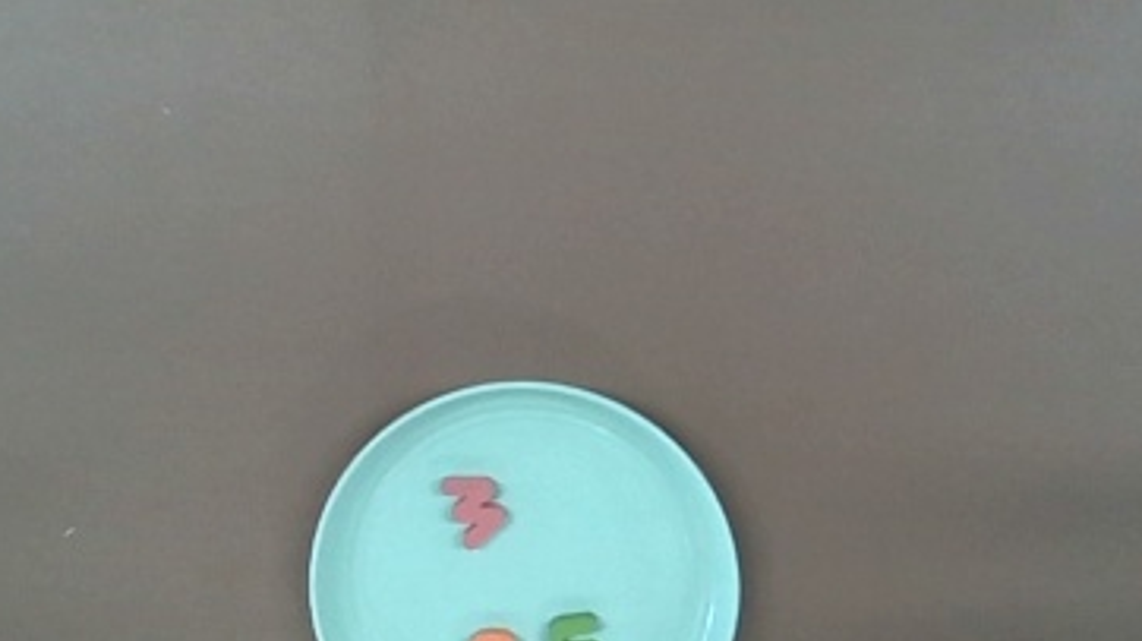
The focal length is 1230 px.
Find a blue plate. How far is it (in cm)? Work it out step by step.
Location: (522, 566)
Edges: (310, 587), (736, 587)
Apparent span = 736 - 310 = 426 px
Physical span ≈ 19.8 cm
Distance = focal length · physical span / apparent span = 1230 · 19.8 / 426 = 57.2 cm
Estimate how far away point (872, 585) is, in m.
0.579
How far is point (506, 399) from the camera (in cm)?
56.2
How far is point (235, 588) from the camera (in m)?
0.596
